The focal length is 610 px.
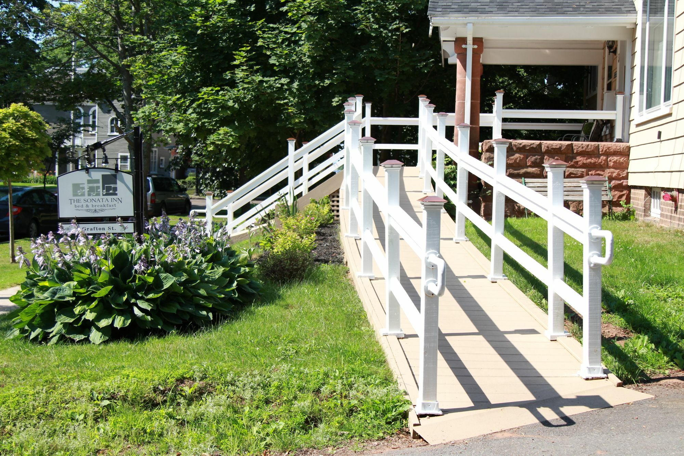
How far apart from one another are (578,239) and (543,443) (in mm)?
1604

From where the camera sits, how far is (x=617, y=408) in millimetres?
4094

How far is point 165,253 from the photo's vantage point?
6.58 m

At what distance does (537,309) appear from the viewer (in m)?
5.84

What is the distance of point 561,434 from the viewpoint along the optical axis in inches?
148

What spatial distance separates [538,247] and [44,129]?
37.2 feet

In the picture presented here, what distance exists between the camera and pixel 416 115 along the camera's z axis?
690 inches

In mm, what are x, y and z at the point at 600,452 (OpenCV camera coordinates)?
(1471, 1279, 3482)

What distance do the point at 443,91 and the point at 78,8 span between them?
17.7 meters

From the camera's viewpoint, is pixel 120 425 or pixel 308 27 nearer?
pixel 120 425

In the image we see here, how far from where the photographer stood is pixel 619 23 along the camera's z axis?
11.1m

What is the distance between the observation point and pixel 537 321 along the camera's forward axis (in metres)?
5.60

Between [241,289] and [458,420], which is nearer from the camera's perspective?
[458,420]

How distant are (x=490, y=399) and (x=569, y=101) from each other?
1792cm

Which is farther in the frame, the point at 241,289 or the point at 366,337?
the point at 241,289

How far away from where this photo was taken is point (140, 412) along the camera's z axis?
4.37 m

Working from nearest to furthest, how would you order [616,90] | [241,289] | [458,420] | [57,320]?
[458,420], [57,320], [241,289], [616,90]

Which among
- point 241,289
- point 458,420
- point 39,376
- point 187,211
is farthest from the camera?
point 187,211

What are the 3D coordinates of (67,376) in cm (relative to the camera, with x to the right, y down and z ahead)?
(-215, 116, 479)

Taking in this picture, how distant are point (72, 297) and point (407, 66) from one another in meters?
11.2

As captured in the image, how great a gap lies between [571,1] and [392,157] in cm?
707

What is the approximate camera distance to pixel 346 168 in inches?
390

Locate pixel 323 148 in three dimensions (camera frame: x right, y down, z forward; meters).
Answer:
(-0.36, -1.52, 11.69)
